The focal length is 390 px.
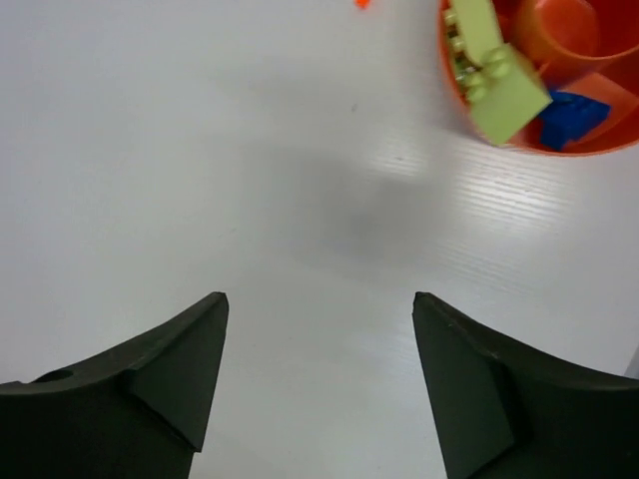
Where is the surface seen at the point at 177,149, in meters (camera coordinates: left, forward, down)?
(0.143, 0.373, -0.091)

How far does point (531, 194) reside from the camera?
30.5 centimetres

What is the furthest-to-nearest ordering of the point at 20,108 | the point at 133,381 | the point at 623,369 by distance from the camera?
the point at 20,108 > the point at 623,369 > the point at 133,381

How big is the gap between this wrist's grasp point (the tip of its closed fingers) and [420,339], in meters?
0.039

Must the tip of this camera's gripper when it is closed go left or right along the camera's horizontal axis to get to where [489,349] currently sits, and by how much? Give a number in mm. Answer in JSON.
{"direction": "right", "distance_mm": 40}

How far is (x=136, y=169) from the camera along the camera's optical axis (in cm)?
38.9

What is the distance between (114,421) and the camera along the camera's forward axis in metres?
0.068

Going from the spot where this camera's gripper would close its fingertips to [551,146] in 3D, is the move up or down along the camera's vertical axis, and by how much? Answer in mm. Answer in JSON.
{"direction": "up", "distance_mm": 83}

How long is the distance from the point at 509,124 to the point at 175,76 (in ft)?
0.976

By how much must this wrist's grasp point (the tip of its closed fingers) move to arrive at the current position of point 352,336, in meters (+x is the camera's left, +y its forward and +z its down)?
(-0.027, 0.218, 0.065)

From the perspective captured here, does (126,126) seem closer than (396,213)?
No

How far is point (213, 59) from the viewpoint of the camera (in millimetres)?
347

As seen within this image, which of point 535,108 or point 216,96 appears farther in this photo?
point 216,96

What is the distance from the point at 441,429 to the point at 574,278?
0.836ft

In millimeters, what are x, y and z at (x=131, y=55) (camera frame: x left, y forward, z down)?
(184, 365, -178)

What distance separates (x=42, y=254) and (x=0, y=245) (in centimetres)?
6.1

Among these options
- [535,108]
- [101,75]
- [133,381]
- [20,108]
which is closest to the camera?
[133,381]

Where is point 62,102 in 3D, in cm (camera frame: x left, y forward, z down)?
(26.9, 39.5, -14.5)

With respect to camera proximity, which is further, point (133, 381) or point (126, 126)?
point (126, 126)

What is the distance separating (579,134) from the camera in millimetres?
236

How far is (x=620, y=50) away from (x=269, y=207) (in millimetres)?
270

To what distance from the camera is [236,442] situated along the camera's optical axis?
42.8cm

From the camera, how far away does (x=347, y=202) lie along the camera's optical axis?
34.3cm

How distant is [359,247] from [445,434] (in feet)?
0.793

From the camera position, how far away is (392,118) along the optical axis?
319 millimetres

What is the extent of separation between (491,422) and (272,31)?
339 mm

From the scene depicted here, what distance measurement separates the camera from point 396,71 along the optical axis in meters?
0.311
